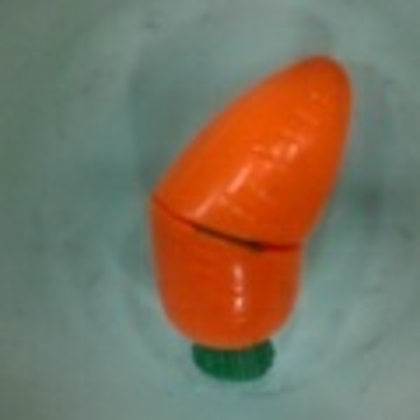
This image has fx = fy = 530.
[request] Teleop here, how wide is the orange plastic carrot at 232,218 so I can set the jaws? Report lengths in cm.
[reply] I'd estimate 3.3 cm.
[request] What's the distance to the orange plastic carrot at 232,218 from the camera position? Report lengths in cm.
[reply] About 10.5 cm from the camera.
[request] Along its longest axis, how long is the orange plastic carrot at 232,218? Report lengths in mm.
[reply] I'd say 62 mm.
